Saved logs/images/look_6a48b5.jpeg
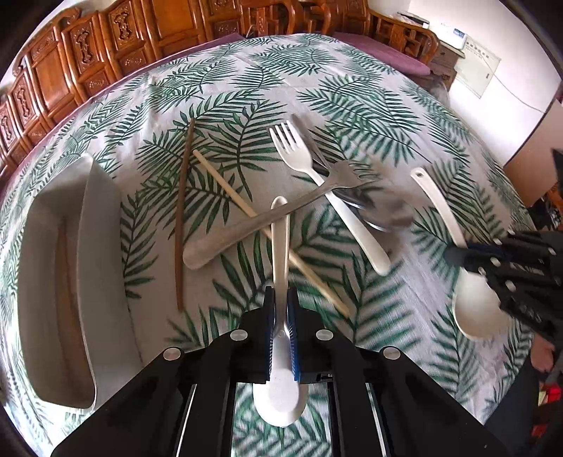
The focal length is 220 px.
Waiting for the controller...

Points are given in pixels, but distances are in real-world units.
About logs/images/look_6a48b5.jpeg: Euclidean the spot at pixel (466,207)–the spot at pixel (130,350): 33.3 centimetres
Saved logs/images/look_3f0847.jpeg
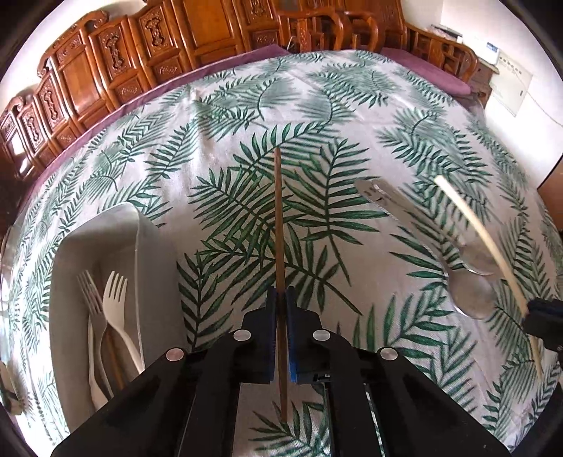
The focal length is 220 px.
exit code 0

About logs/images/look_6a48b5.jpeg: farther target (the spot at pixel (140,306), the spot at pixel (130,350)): The spot at pixel (140,306)
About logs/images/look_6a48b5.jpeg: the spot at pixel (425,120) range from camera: 23.3 centimetres
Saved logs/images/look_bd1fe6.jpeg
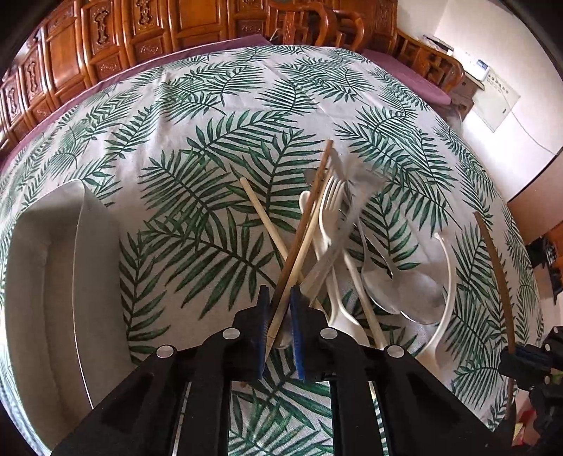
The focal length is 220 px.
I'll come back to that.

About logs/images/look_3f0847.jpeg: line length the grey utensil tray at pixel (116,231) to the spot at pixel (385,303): 21.6 centimetres
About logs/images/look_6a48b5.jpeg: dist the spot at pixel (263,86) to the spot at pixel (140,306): 29.5 centimetres
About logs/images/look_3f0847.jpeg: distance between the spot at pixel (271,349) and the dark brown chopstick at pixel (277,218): 9.7 centimetres
